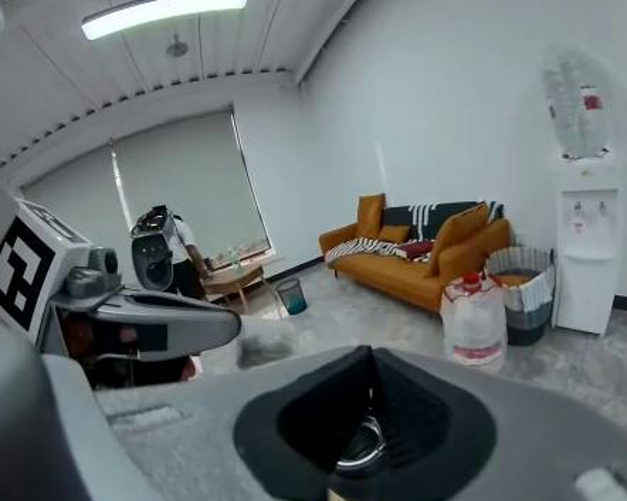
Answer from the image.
I want to know how far the spot at (319, 240) is from the spot at (484, 324). Measure in m.
Answer: 2.01 m
Camera distance of the spot at (319, 240), in m?
Answer: 2.50 m
Give me the range from the camera to the spot at (200, 189). Measure in m.
Answer: 2.98 m
I want to know how far the spot at (410, 112) is from the camera. Measure in m.
Answer: 1.46 m
How far into the scene is the spot at (484, 324), counting from the camera, in m?
Answer: 0.61 m
Depth estimate for the spot at (206, 112), please. Measure in m.
Answer: 2.81 m
Check if the spot at (549, 284) is closer to camera than the spot at (280, 159). Reply YES or NO.
Answer: YES
How far from the spot at (549, 284) is the spot at (410, 112), in m?
Answer: 1.61 m
